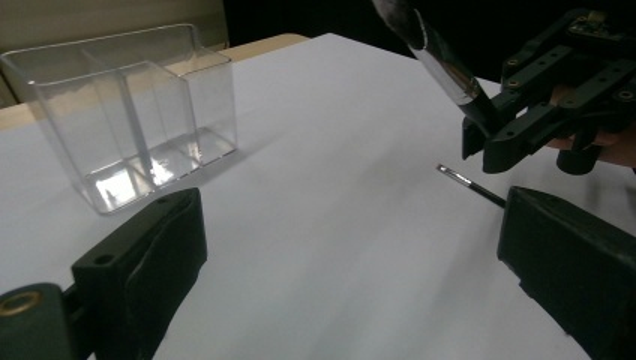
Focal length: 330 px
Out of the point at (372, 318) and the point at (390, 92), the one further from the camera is the point at (390, 92).
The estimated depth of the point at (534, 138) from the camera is sixteen centimetres.
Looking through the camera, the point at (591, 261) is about six centimetres away.
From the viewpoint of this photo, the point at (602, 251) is six centimetres away.
